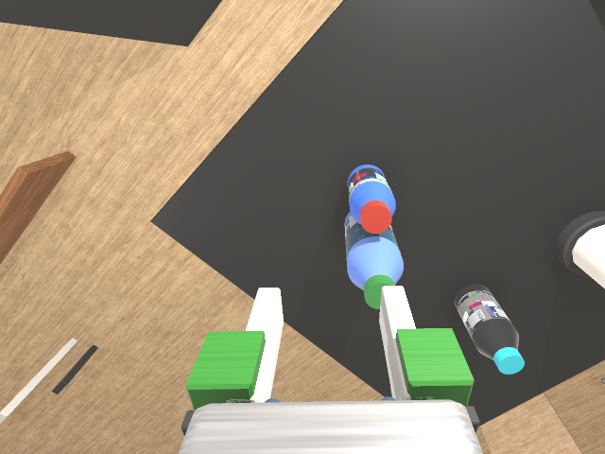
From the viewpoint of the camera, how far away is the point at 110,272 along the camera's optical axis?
1.617m

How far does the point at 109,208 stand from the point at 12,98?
0.478 metres

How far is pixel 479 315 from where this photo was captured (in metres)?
0.413

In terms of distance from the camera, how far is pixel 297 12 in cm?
109.2

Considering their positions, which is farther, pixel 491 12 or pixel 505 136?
pixel 505 136

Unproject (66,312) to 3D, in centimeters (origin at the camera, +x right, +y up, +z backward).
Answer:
(-112.9, -41.4, -174.3)

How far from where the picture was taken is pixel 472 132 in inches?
14.75

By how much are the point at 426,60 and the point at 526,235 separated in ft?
0.875

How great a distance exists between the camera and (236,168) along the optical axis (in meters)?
0.422

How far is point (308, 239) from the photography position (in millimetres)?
456

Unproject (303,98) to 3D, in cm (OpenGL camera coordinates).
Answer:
(0.3, 14.4, -37.8)

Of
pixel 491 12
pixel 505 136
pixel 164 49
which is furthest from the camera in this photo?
pixel 164 49

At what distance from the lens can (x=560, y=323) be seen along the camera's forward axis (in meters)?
0.480

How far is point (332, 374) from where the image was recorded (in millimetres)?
1795

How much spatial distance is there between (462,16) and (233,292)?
1465 mm

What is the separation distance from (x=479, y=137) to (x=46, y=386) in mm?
2480
